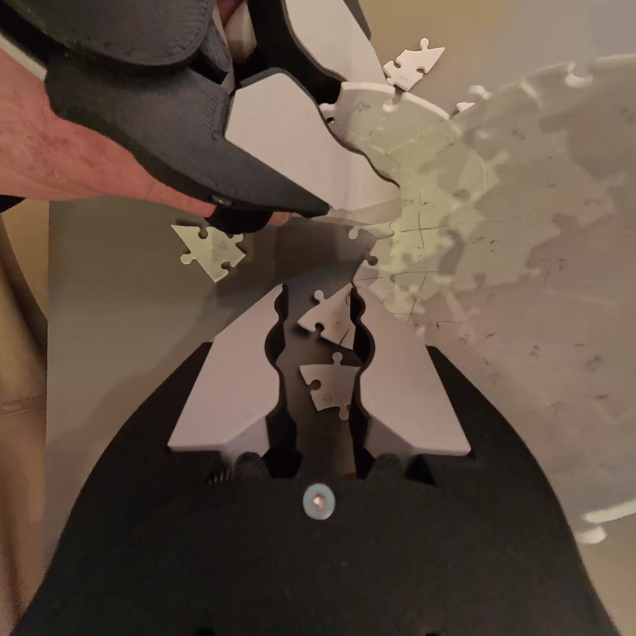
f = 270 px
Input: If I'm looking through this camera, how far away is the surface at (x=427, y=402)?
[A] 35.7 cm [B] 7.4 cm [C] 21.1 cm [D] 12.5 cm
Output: B
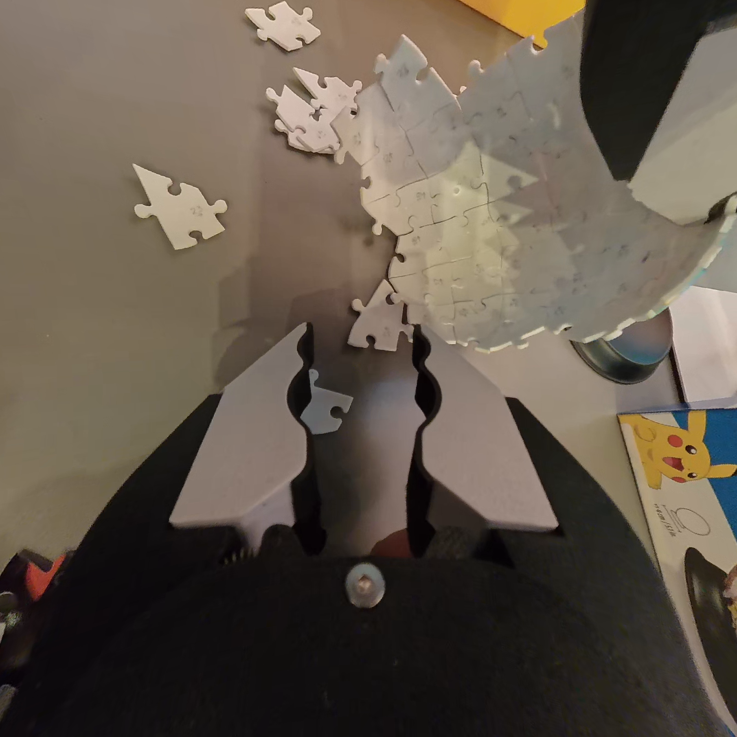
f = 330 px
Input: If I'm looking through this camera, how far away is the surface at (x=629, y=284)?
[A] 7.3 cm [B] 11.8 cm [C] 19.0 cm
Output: B
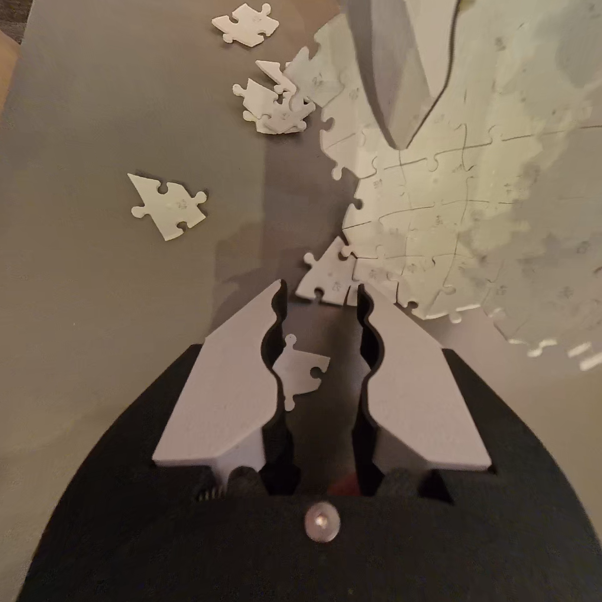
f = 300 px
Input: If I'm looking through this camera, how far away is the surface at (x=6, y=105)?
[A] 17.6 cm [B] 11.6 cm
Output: A
